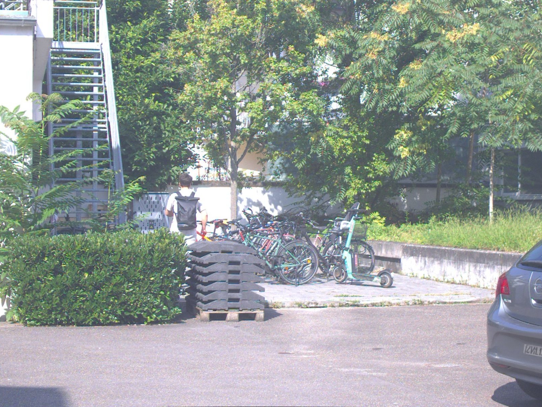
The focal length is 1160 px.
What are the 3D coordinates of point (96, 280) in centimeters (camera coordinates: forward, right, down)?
(1354, -204, 89)

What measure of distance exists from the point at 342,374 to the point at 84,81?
56.5ft

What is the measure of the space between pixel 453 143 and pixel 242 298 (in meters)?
11.6

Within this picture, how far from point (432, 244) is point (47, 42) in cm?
823

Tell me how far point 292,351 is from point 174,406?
154 inches

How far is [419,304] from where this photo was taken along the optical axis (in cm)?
1664

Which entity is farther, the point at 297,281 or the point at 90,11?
the point at 90,11

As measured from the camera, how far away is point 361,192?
23821 mm

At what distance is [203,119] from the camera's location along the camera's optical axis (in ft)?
89.2

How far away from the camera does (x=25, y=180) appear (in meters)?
14.3

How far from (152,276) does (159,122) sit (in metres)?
13.2

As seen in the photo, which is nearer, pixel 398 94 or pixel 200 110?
pixel 398 94

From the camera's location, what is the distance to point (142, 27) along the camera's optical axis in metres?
27.0

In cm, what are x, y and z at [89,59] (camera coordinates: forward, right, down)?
(2668, -417, -329)

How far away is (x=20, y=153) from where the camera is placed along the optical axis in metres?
15.4

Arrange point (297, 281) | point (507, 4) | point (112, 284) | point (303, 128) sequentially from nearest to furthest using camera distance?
1. point (112, 284)
2. point (297, 281)
3. point (507, 4)
4. point (303, 128)

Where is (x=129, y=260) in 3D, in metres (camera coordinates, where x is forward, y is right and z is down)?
(13.73, -1.67, 0.67)

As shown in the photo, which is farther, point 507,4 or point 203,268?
point 507,4

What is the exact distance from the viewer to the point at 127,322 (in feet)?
45.4

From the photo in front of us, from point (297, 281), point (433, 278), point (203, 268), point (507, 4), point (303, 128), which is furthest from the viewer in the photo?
point (303, 128)

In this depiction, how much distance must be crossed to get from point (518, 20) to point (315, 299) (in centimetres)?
758

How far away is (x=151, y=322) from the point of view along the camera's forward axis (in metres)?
14.0

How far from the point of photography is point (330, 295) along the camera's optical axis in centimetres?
1709
